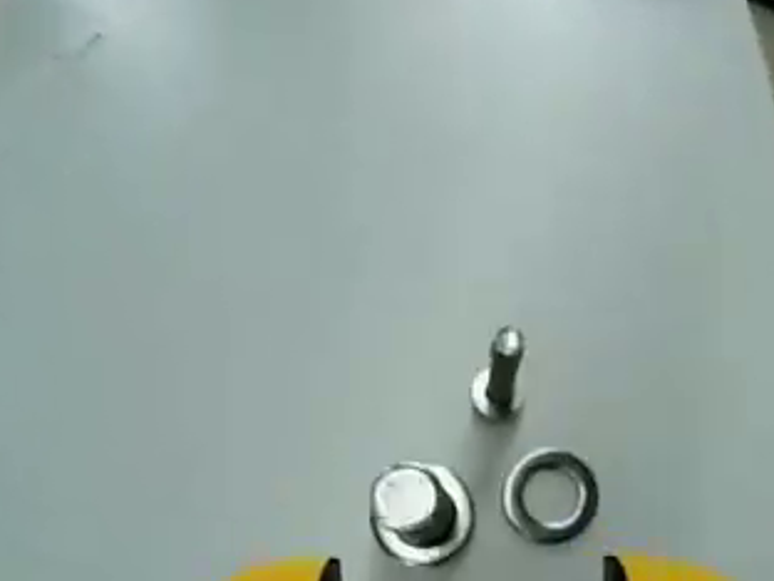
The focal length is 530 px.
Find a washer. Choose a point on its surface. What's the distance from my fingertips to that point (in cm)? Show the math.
Where the fingertips would meet: pixel (451, 528), depth ≈ 12.4 cm
Washer: pixel (542, 460), depth ≈ 19.7 cm
Ahead = object depth − fingertip depth = 19.7 − 12.4 = 7.3 cm
Right of the fingertips ≈ 3.3 cm
Down from the fingertips ≈ 0.1 cm
Straight-line distance = √(ahead² + right² + down²) = √(7.3² + 3.3² + 0.1²) = 8.0 cm
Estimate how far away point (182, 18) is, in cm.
34.7
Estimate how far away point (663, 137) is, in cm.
27.2
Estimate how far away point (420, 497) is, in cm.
12.7
